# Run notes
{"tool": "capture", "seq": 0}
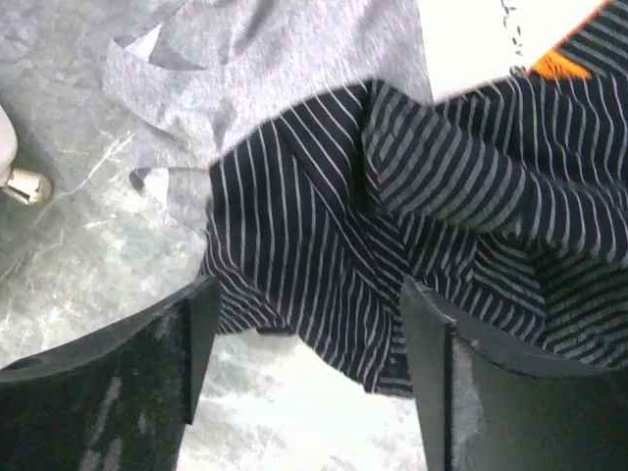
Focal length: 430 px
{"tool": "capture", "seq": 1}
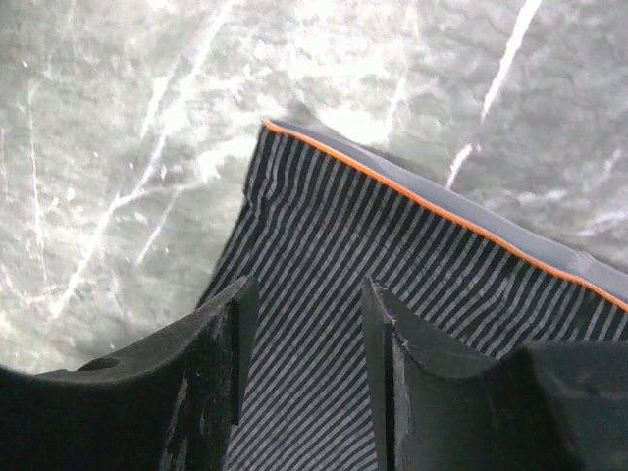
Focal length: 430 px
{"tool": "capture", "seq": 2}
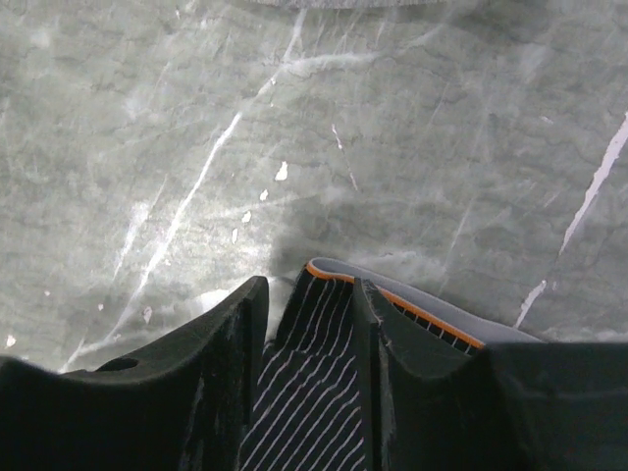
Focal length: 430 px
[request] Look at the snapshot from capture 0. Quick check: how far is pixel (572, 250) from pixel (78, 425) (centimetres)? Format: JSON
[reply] {"value_cm": 17.1}
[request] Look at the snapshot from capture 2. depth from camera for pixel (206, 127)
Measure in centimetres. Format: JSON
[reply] {"value_cm": 14.7}
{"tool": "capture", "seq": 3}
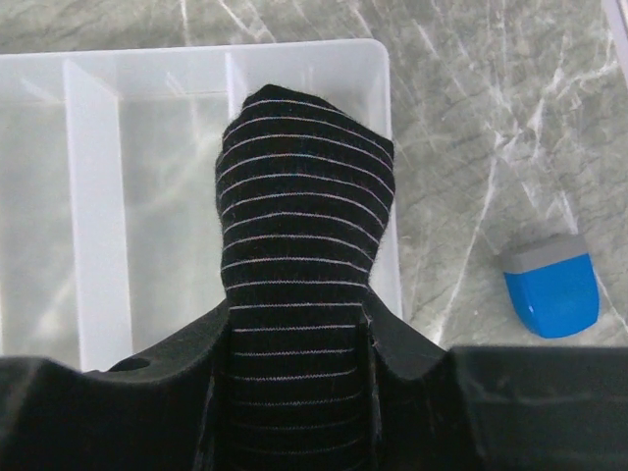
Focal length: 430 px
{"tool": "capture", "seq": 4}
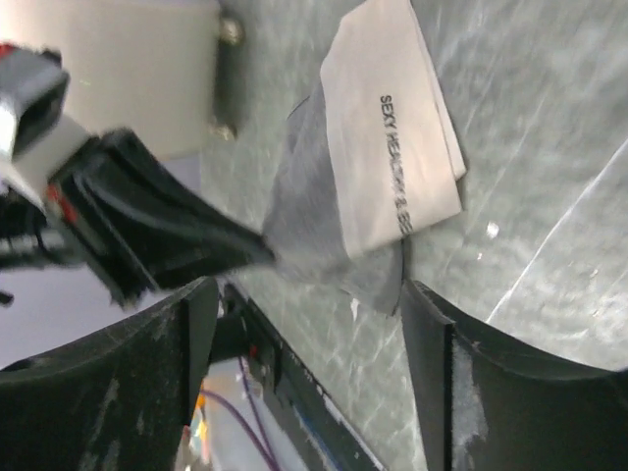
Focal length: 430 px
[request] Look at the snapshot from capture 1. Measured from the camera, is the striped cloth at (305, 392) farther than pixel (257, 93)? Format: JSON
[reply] {"value": true}
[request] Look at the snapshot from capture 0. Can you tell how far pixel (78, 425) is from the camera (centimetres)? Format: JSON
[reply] {"value_cm": 5.9}
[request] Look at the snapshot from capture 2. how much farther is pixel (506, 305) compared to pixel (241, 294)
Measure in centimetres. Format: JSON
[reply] {"value_cm": 2.9}
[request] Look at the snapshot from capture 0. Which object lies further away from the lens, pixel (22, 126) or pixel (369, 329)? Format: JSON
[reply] {"value": "pixel (22, 126)"}
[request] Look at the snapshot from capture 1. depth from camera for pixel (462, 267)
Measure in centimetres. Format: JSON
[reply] {"value_cm": 19.0}
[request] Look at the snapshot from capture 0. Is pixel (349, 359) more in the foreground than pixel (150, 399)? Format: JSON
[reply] {"value": false}
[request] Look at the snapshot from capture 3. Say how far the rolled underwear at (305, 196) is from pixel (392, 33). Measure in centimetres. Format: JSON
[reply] {"value_cm": 18.3}
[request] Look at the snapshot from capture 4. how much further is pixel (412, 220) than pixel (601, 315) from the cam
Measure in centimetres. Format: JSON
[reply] {"value_cm": 9.4}
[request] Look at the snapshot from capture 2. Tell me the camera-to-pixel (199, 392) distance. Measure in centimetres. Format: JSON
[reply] {"value_cm": 7.0}
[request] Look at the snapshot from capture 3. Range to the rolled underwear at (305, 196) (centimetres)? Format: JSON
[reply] {"value_cm": 10.9}
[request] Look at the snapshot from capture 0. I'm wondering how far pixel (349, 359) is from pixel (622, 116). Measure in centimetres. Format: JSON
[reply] {"value_cm": 15.5}
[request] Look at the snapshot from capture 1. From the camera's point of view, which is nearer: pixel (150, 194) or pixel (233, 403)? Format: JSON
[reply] {"value": "pixel (233, 403)"}
